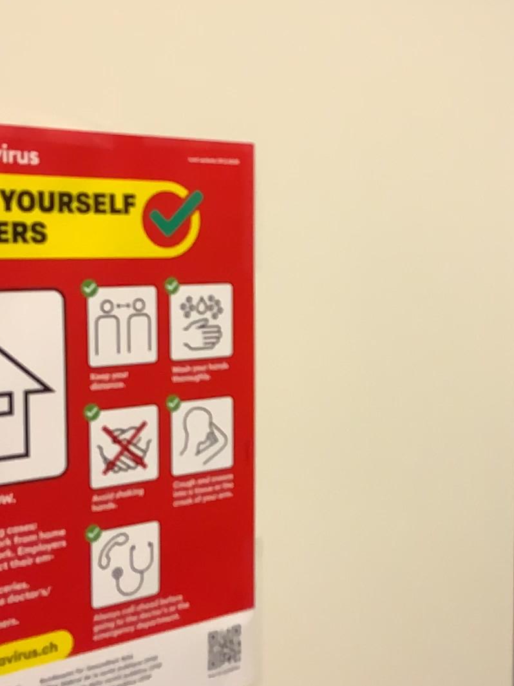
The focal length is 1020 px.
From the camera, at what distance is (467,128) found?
0.88m

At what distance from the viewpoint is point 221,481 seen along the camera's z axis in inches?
30.1

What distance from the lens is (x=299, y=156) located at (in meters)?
0.79

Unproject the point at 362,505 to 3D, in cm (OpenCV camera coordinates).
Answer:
(9, 14, 85)

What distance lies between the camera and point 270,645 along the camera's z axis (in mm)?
807

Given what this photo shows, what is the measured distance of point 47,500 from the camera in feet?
2.27

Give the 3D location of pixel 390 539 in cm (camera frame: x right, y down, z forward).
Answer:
(12, 17, 87)

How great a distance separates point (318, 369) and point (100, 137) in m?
0.25

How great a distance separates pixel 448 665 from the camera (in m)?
0.92

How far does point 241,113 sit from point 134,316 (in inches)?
6.8

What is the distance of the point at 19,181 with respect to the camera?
2.16 feet

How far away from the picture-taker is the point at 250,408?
778 mm

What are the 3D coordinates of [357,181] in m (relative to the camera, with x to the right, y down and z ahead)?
(0.08, -0.13, 0.82)

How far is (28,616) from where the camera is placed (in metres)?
0.69
